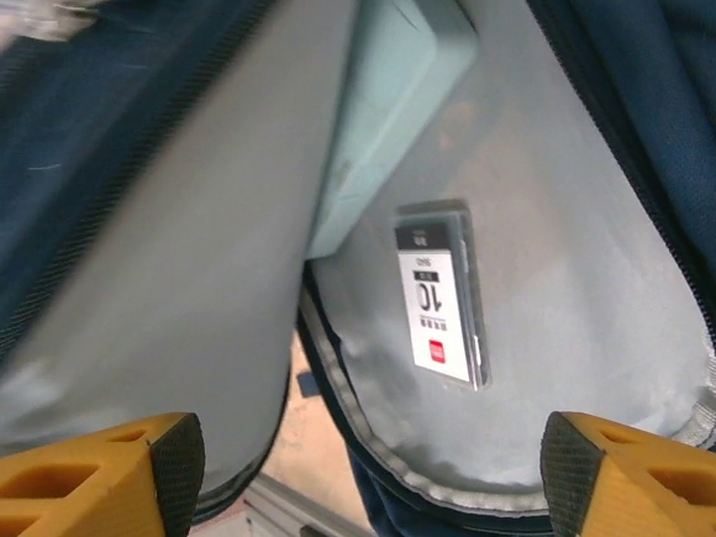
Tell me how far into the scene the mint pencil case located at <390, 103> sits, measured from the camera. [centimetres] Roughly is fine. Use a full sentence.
Relative to the camera, the mint pencil case located at <390, 103> sits at a depth of 20cm.
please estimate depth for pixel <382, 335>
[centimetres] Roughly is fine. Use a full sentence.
Pixel <382, 335> has a depth from the camera of 30cm.
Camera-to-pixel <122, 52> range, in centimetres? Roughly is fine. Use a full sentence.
The distance from the camera to pixel <122, 52> comes out to 14cm.
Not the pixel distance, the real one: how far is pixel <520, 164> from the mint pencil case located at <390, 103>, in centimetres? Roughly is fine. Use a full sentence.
From pixel <520, 164> to the mint pencil case located at <390, 103> it is 6cm.
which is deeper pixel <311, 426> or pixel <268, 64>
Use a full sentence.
As for pixel <311, 426> and pixel <268, 64>, the farther away is pixel <311, 426>.
